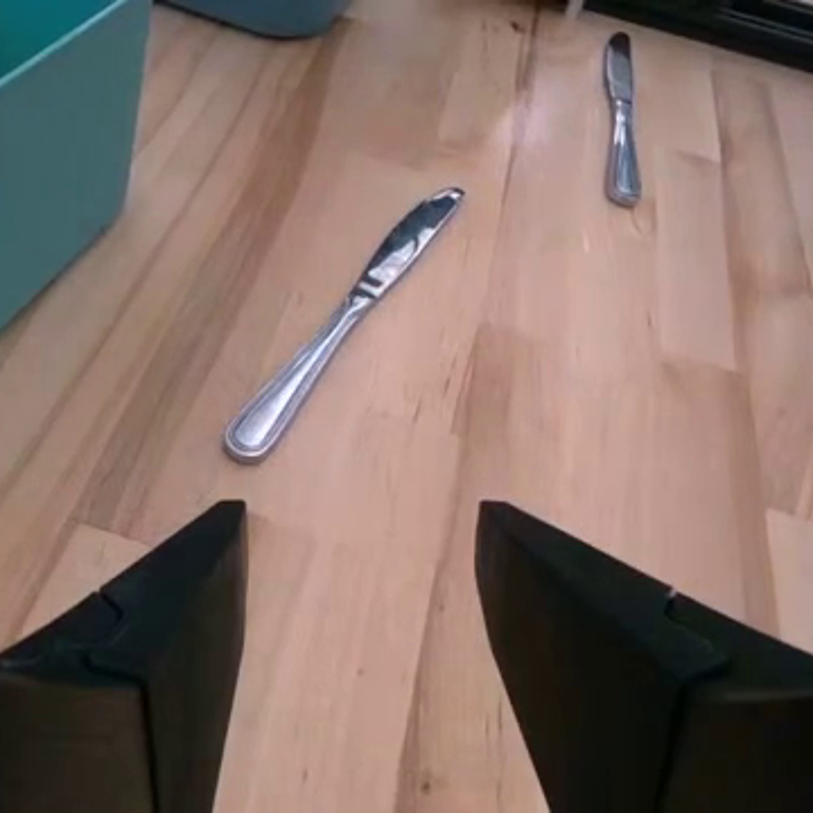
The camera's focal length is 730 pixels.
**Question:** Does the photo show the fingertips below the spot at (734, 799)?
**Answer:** no

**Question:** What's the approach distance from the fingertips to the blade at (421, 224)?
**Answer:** 30.0 centimetres

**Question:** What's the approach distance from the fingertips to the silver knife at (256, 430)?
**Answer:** 17.9 centimetres

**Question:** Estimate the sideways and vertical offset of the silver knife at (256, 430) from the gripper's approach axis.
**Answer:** 2.8 centimetres to the left and 5.2 centimetres down

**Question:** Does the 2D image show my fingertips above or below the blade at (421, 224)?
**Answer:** below

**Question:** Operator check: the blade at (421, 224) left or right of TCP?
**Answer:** right

